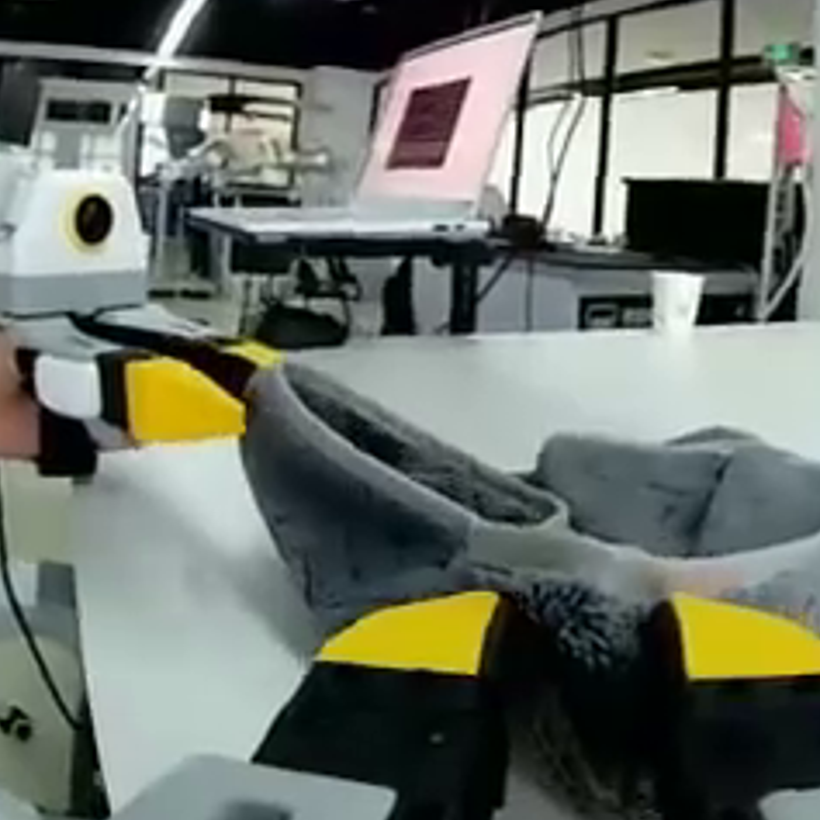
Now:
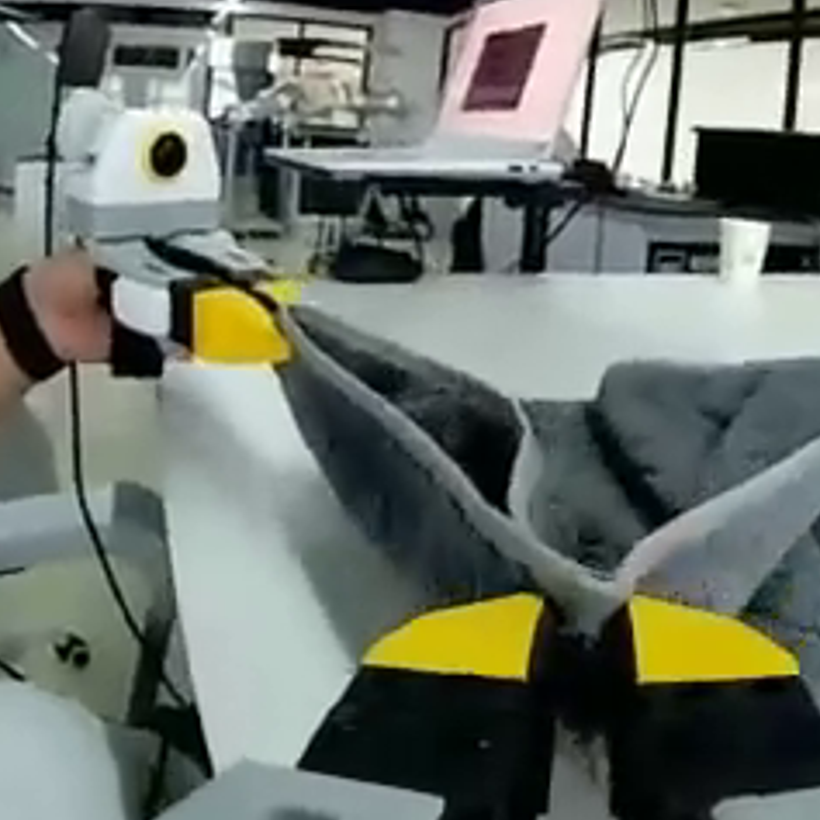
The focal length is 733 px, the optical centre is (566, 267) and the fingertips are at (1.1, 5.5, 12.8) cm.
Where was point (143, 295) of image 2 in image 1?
[69, 373]
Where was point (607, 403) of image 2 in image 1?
[552, 471]
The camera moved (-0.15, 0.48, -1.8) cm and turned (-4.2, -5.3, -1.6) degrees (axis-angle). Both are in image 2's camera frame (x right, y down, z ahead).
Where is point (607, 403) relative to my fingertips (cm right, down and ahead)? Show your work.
In image 1: (552, 471)
Lens distortion: too large to triangulate
Depth ≈ 32.6 cm
Right of the camera = (x - centre x) × depth / focal length = (607 - 566) × 32.6 / 733 = 1.8 cm
Down from the camera = (y - centre y) × depth / focal length = (403 - 267) × 32.6 / 733 = 6.0 cm
Offset = (right, down, depth) - fingertips = (1.8, 6.0, 32.6) - (1.1, 5.5, 12.8) = (0.7, 0.5, 19.8) cm
Between the fingers? no
